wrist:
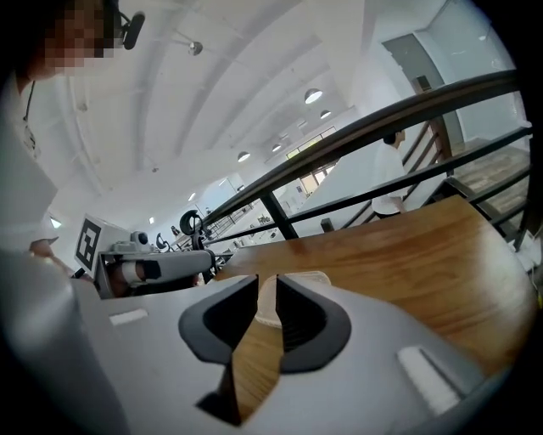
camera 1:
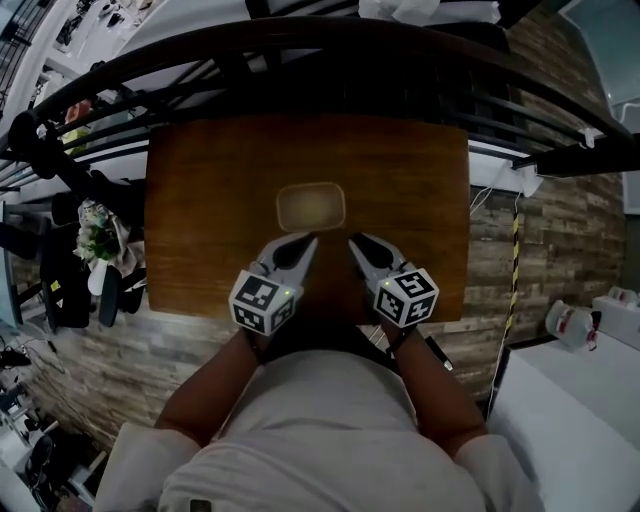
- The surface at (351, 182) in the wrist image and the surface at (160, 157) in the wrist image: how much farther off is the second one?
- It's 1.95 meters farther away.
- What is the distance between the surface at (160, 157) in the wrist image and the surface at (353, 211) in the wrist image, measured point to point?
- It comes to 5.72 meters.
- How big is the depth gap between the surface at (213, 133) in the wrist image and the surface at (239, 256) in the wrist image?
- About 3.56 meters.
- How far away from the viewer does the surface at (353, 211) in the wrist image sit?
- It's roughly 1.71 meters from the lens.
